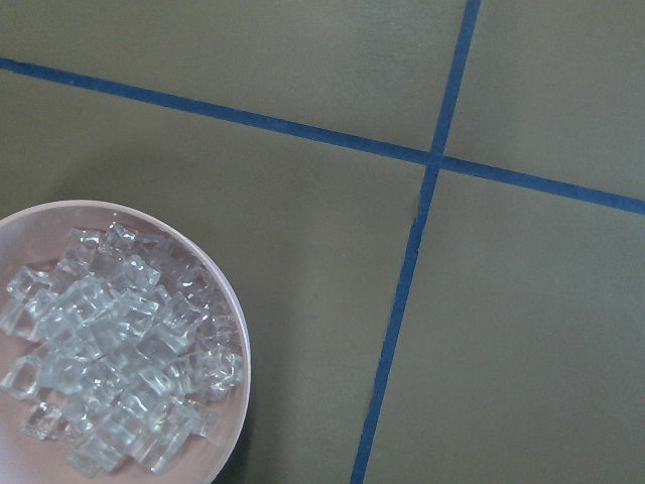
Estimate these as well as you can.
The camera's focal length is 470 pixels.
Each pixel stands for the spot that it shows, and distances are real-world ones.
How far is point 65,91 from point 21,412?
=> Roughly 243 mm.
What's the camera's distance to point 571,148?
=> Around 350 mm.
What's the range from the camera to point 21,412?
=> Estimated at 330 mm.
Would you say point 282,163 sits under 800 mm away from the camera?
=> yep
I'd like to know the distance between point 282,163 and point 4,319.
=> ~226 mm
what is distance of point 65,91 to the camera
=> Its depth is about 367 mm.
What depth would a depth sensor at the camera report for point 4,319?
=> Its depth is about 325 mm.
